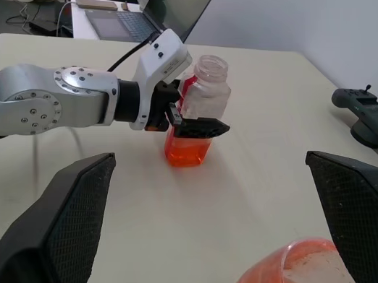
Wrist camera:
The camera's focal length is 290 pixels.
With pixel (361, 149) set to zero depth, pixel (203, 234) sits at -21cm.
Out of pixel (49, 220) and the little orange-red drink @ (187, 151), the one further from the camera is the little orange-red drink @ (187, 151).
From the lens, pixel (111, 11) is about 110cm away.
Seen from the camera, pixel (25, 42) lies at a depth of 54cm.
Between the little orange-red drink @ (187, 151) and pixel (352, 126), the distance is 39cm.
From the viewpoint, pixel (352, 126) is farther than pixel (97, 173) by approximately 50cm.
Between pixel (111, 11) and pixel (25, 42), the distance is 64cm.
